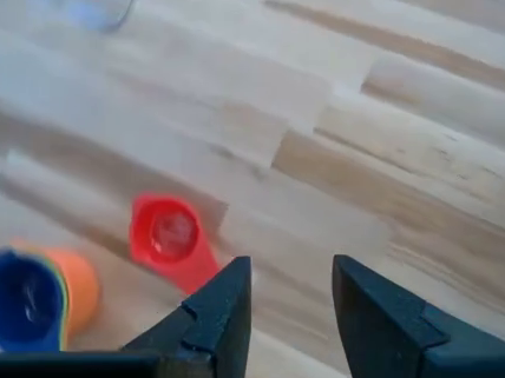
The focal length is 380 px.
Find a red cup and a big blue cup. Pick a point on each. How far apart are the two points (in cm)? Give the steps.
Red cup: at (170, 246), depth ≈ 34.1 cm
Big blue cup: at (20, 303), depth ≈ 33.5 cm
Offset in the image plane ≈ 14.1 cm
Depth offset = 34.1 - 33.5 = 0.6 cm
Distance = √(offset in the image plane² + depth offset²) = √(14.1² + 0.6²) = 14.1 cm
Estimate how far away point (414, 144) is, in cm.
32.0
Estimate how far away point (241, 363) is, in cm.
8.6
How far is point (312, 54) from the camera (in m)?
0.34
